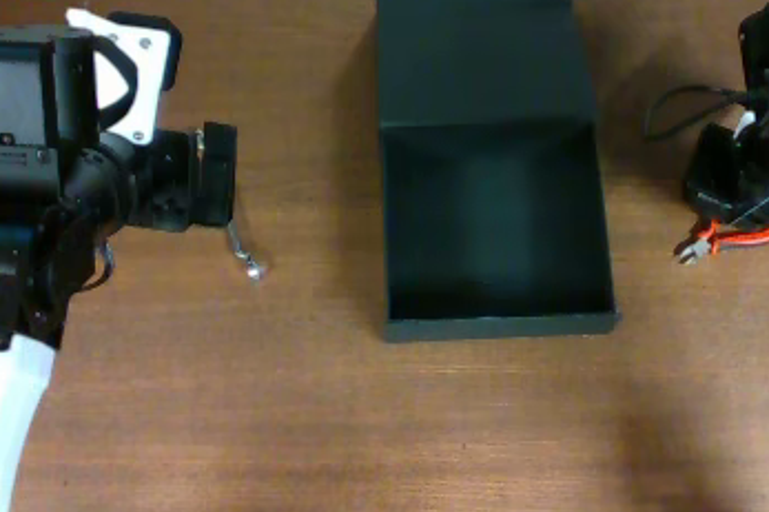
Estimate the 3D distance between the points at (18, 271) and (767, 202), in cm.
60.2
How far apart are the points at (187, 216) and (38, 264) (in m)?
0.171
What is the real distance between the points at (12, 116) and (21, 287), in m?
0.094
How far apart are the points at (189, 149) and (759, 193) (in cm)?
46.1
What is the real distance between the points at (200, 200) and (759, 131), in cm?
40.0
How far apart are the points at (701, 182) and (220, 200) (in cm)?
41.8
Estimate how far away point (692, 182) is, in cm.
84.8
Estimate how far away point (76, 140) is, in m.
0.521
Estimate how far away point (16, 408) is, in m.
0.447
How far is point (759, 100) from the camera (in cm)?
71.8
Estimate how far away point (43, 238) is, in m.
0.461
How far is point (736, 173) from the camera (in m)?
0.821
